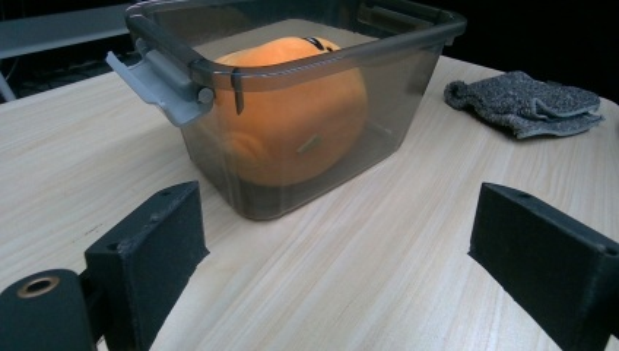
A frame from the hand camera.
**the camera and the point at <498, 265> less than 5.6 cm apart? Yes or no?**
No

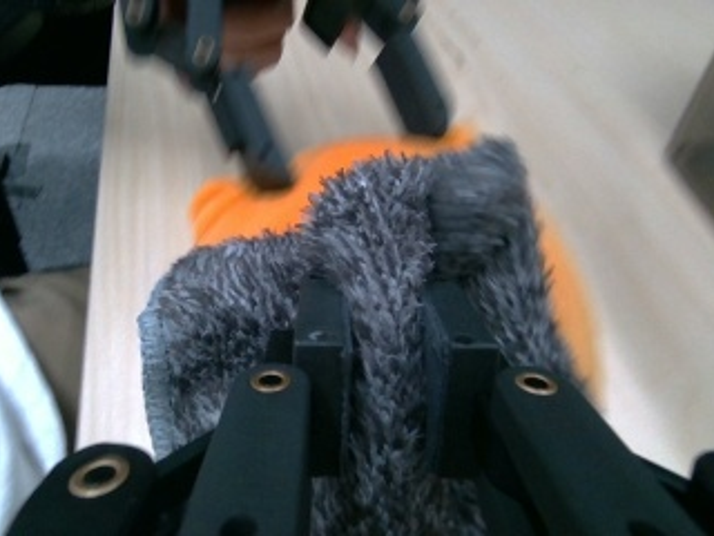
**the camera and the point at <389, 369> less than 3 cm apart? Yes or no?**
No

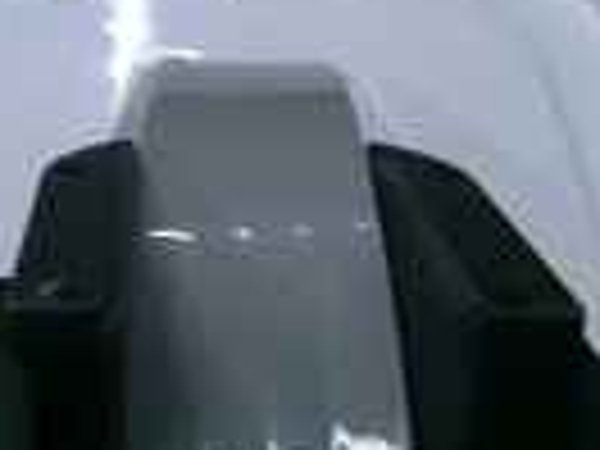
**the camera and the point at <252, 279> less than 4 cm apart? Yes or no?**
No

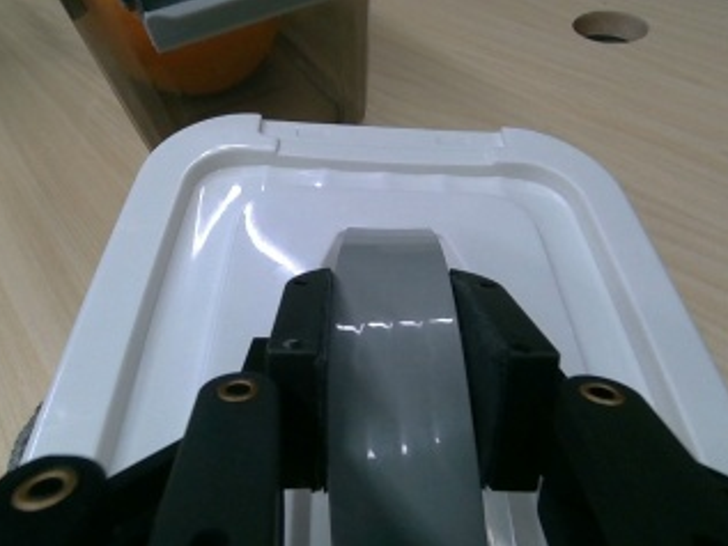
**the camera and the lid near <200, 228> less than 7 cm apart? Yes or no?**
No

